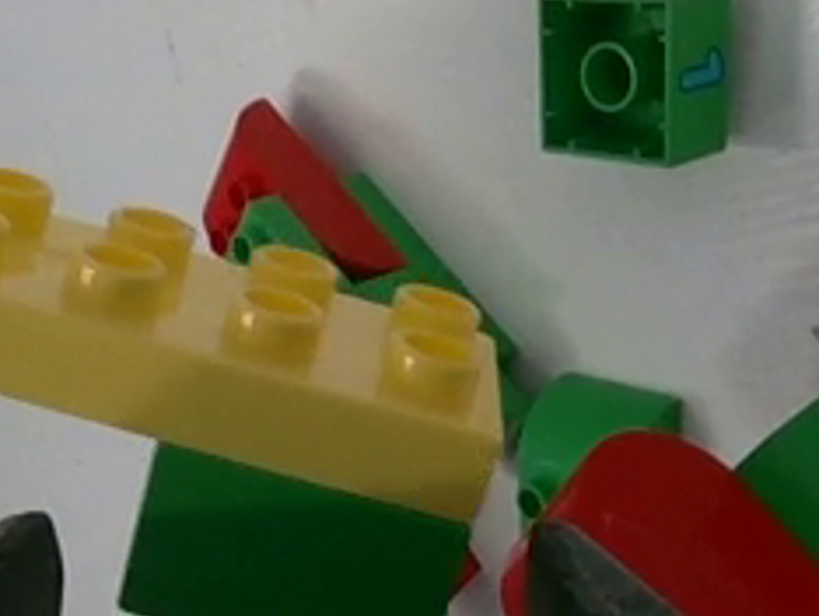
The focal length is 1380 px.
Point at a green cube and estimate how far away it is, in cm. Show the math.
Location: (638, 68)
Edge pixels: (540, 75), (729, 75)
Apparent span = 729 − 540 = 189 px
True span ≈ 3.6 cm
Distance from the camera = focal length × true span ÷ apparent span = 1380 × 3.6 ÷ 189 = 26.3 cm
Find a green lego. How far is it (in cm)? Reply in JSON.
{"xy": [292, 551], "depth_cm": 13.2}
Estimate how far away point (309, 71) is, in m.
0.356
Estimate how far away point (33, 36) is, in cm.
45.5
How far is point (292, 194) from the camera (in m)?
0.335
